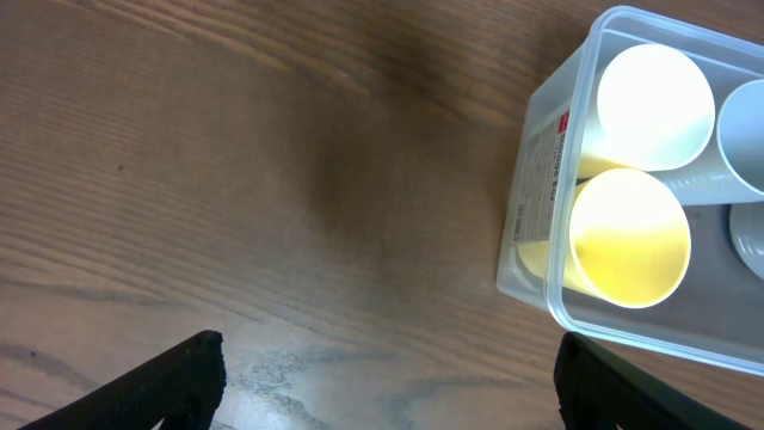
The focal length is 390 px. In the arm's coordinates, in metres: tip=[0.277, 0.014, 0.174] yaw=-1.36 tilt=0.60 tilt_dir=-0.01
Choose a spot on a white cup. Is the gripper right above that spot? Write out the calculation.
White cup: at (651, 115)
Where the gripper would land: (344, 293)
Error right in the image ≈ 0.174 m
Error up in the image ≈ 0.111 m
Image right, in the arm's axes = (cos(yaw), sin(yaw)) = (cos(-1.36), sin(-1.36)) = (0.209, -0.978)
Image up, in the arm's axes = (-sin(yaw), cos(yaw)) = (0.978, 0.209)
Move = error right * image right + error up * image up = 0.174 * (0.209, -0.978) + 0.111 * (0.978, 0.209) = (0.145, -0.147) m
New position = tip + move = (0.277, 0.014) + (0.145, -0.147) = (0.422, -0.133) m
Length of the move = sqrt(0.145^2 + (-0.147)^2) = 0.206 m
Lined up (within 0.02 m)? 0.206 >= 0.02, so no
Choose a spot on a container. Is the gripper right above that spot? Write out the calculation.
Container: at (701, 327)
Where the gripper would land: (344, 293)
Error right in the image ≈ 0.289 m
Error up in the image ≈ -0.027 m
Image right, in the arm's axes = (cos(yaw), sin(yaw)) = (cos(-1.36), sin(-1.36)) = (0.209, -0.978)
Image up, in the arm's axes = (-sin(yaw), cos(yaw)) = (0.978, 0.209)
Move = error right * image right + error up * image up = 0.289 * (0.209, -0.978) + (-0.027) * (0.978, 0.209) = (0.034, -0.288) m
New position = tip + move = (0.277, 0.014) + (0.034, -0.288) = (0.311, -0.274) m
Length of the move = sqrt(0.034^2 + (-0.288)^2) = 0.290 m
Lined up (within 0.02 m)? 0.290 >= 0.02, so no
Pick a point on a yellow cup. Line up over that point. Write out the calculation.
Yellow cup: at (627, 260)
Where the gripper would land: (344, 293)
Error right in the image ≈ 0.174 m
Error up in the image ≈ 0.025 m
Image right, in the arm's axes = (cos(yaw), sin(yaw)) = (cos(-1.36), sin(-1.36)) = (0.209, -0.978)
Image up, in the arm's axes = (-sin(yaw), cos(yaw)) = (0.978, 0.209)
Move = error right * image right + error up * image up = 0.174 * (0.209, -0.978) + 0.025 * (0.978, 0.209) = (0.061, -0.165) m
New position = tip + move = (0.277, 0.014) + (0.061, -0.165) = (0.338, -0.151) m
Length of the move = sqrt(0.061^2 + (-0.165)^2) = 0.176 m
Lined up before moving (within 0.02 m)? 0.176 >= 0.02, so no
